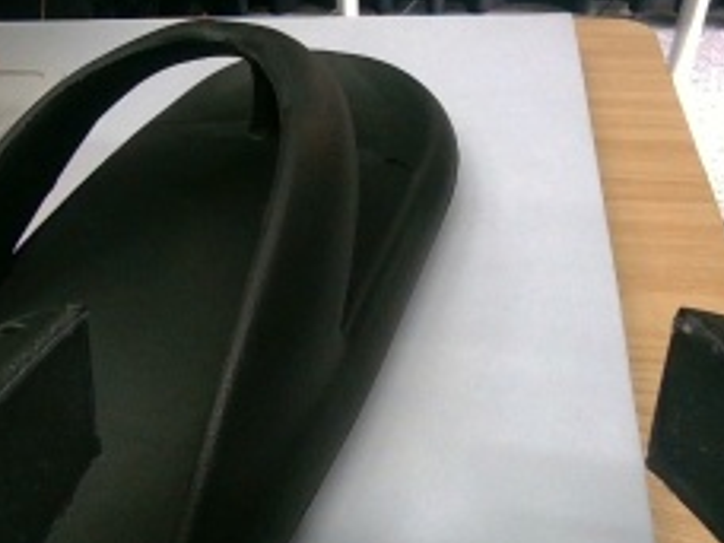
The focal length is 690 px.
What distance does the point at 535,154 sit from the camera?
0.267 metres

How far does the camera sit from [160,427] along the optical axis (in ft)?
0.490

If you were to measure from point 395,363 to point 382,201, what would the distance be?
1.84 inches

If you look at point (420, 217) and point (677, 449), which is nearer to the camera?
point (677, 449)

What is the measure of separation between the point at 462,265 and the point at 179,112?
0.400 ft

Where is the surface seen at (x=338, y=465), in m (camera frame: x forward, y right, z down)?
(0.159, -0.006, 0.045)

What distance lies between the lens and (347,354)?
0.151 meters

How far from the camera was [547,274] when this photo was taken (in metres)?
0.212

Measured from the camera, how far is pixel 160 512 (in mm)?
134

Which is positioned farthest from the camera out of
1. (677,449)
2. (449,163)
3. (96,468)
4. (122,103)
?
(122,103)

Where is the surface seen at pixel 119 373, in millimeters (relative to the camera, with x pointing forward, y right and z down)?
(161, -59, 24)

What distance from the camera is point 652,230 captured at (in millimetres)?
254

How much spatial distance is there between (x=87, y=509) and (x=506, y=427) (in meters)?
0.097

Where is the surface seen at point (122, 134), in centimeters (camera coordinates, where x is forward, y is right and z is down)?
(29.0, -10.2, -5.8)

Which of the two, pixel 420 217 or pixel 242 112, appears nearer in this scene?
pixel 420 217

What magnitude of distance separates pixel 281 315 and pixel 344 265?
2.5 centimetres

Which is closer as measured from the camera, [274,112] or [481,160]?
[274,112]

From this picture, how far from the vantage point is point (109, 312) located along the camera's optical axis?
0.176m

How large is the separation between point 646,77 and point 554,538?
0.892 feet

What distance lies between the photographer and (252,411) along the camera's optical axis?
126 mm

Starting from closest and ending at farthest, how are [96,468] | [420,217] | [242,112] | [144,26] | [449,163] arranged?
[96,468] < [420,217] < [449,163] < [242,112] < [144,26]

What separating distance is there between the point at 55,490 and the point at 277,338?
6.1cm

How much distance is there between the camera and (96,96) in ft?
0.606
